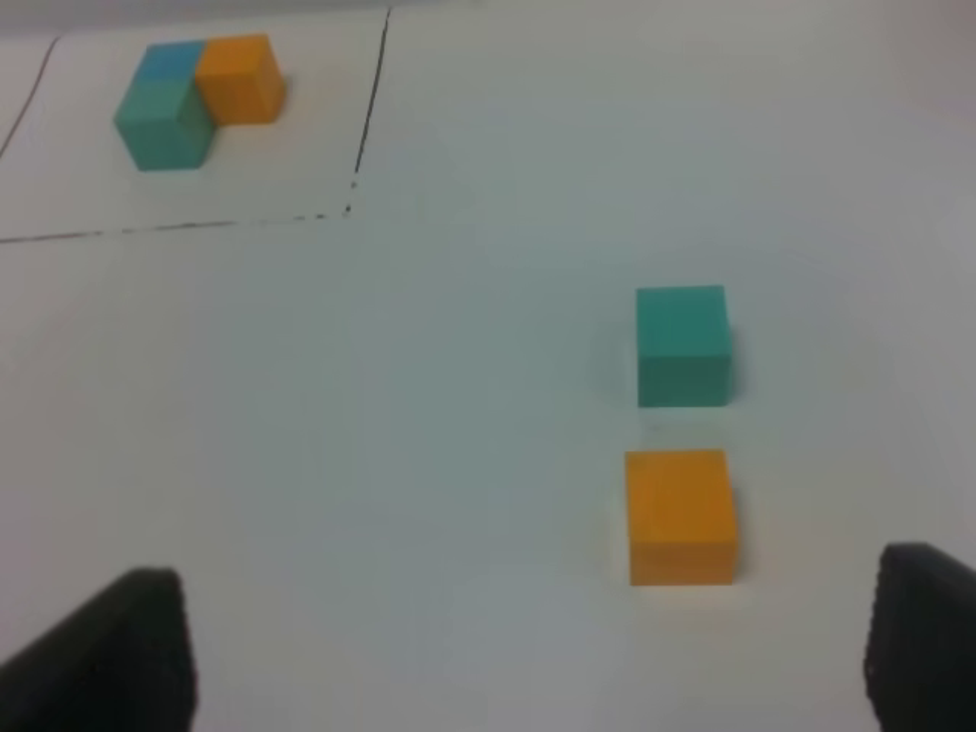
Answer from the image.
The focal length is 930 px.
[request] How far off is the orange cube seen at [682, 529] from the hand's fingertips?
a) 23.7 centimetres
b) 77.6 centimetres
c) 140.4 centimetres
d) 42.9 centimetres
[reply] a) 23.7 centimetres
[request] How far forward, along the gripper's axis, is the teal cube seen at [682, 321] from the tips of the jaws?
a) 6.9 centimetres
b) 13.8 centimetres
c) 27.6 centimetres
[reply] c) 27.6 centimetres
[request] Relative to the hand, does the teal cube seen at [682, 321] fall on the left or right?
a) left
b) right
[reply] b) right
